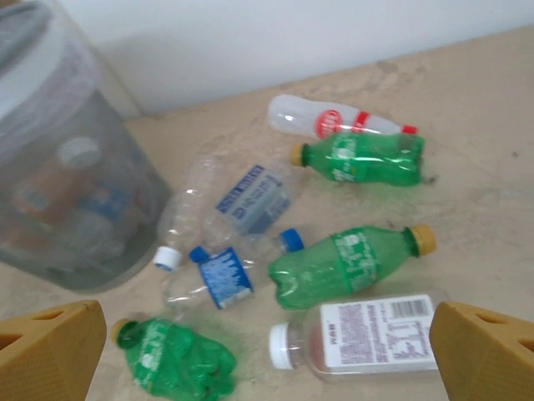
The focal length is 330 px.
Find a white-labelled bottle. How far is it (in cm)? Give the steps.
Location: (349, 337)
Edges: (356, 299), (363, 374)
Apparent span = √((363 - 356)² + (374 - 299)²) = 75 px
Actual span ≈ 5.9 cm
Depth = focal length × actual span / apparent span = 330 × 5.9 / 75 = 26.0 cm
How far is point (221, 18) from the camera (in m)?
0.547
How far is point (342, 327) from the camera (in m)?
0.282
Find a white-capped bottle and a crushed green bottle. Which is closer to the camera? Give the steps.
White-capped bottle: pixel (186, 210), depth ≈ 41.9 cm
Crushed green bottle: pixel (355, 258), depth ≈ 29.6 cm
Depths: 29.6 < 41.9
Closer to the camera: crushed green bottle
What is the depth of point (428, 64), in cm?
51.2
